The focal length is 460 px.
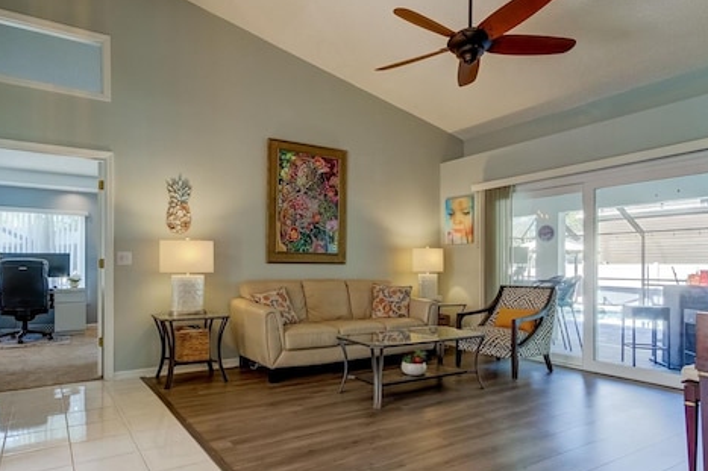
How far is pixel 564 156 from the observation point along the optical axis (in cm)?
515

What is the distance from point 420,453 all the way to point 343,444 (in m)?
0.45

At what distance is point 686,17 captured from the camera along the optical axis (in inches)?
147

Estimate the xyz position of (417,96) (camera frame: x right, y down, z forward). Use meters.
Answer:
(0.75, -1.68, 5.70)

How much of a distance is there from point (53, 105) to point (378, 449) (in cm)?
389

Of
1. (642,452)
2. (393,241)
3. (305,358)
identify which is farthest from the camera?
(393,241)

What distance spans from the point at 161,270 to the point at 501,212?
3928 millimetres

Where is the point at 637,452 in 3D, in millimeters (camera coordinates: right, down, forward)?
(1619, 1249, 2704)

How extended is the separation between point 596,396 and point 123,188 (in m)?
4.52

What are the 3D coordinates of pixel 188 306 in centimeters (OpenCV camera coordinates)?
(-155, 67, 417)

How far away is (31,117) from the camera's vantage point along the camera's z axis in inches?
150

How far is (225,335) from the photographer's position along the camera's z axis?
4656 mm

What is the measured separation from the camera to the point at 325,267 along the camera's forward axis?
5445mm

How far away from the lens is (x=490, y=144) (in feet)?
20.1

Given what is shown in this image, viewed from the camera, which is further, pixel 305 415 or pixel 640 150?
pixel 640 150

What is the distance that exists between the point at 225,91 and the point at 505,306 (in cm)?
380

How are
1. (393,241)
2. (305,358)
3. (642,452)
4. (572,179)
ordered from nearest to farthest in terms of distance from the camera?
1. (642,452)
2. (305,358)
3. (572,179)
4. (393,241)

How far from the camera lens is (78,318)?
6.80 m

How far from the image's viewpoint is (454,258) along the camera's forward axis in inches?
246

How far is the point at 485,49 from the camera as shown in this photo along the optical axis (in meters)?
3.11

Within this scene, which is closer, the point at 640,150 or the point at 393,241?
the point at 640,150

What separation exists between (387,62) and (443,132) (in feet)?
5.50
